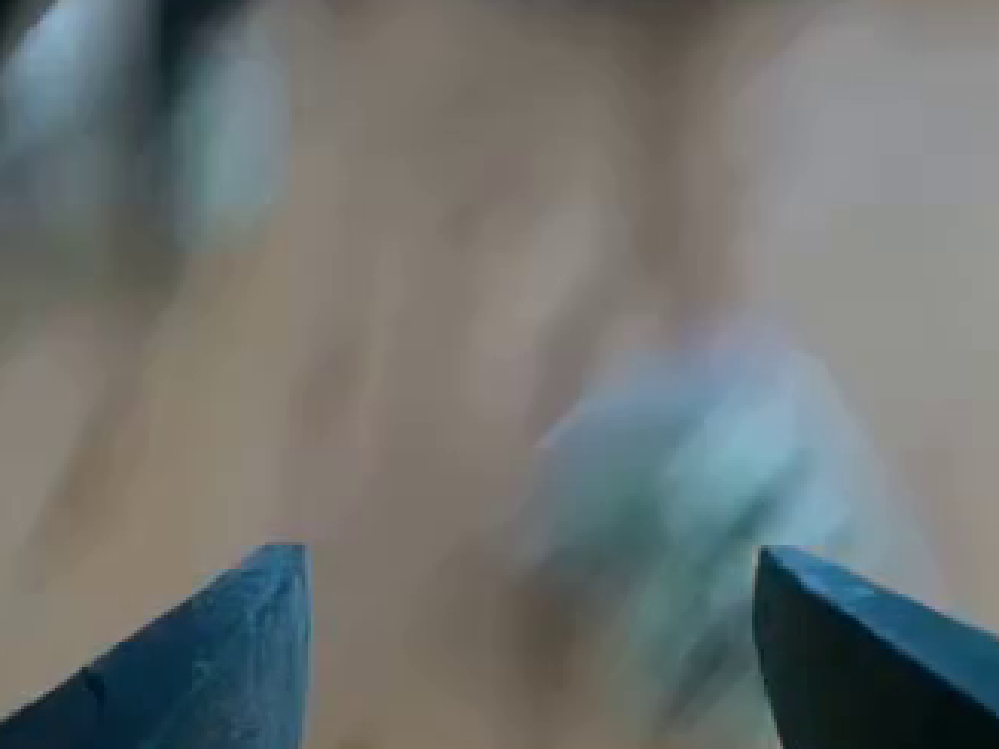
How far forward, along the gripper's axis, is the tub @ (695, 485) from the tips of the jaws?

Approx. 27.7 cm.

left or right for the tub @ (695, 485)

Right.

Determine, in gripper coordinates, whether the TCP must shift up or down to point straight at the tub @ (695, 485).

Down.

